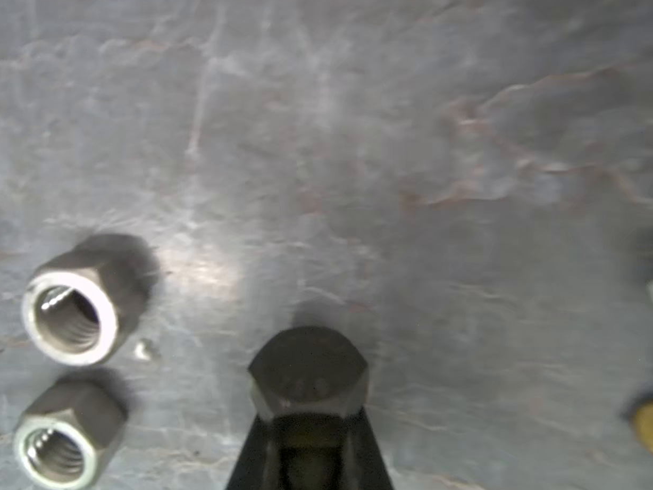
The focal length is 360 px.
Q: Looking at the hex nut @ (85, 443), how wide is it? Report lengths in meters. Just the number.
A: 0.025
